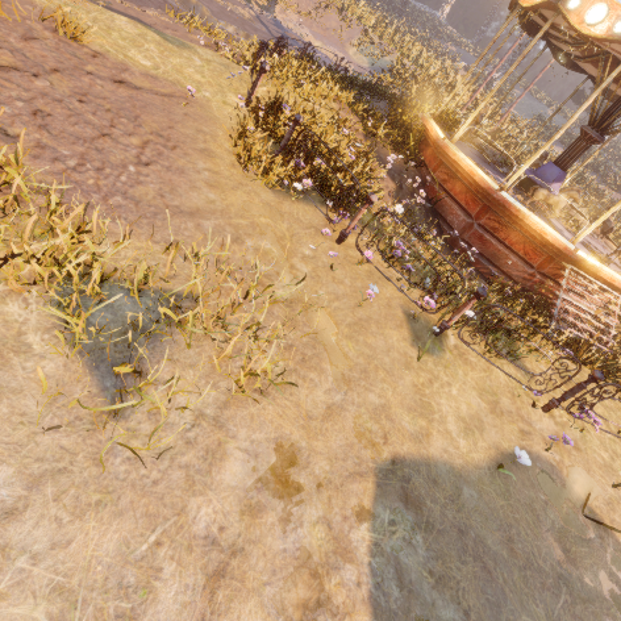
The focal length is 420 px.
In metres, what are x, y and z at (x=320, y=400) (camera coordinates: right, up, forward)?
(0.09, -0.86, 4.22)

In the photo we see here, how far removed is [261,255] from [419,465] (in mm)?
2939

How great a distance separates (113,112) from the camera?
5.50m

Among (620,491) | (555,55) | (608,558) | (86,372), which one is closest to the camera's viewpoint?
(86,372)

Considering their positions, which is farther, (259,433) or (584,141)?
(584,141)

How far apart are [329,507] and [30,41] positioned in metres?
7.02

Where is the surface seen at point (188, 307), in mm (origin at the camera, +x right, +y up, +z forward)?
(-1161, 49, 4003)

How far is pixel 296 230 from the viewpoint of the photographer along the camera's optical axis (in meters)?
6.11

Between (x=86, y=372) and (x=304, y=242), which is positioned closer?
(x=86, y=372)

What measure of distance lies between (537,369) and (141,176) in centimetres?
707

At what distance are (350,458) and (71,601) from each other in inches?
91.4

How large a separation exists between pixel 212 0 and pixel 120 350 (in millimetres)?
17904

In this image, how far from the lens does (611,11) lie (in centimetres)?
749

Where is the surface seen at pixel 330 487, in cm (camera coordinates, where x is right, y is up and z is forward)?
(17, -146, 369)

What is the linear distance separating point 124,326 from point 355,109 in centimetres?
938

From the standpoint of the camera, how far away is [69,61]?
5728 millimetres

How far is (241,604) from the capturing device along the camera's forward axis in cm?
277

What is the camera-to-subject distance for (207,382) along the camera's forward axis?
3594mm

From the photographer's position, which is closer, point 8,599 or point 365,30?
point 8,599

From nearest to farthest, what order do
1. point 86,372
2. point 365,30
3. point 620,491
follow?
point 86,372 < point 620,491 < point 365,30

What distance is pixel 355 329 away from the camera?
5.30 m

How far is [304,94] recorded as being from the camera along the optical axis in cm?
963

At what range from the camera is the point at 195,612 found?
2603 mm
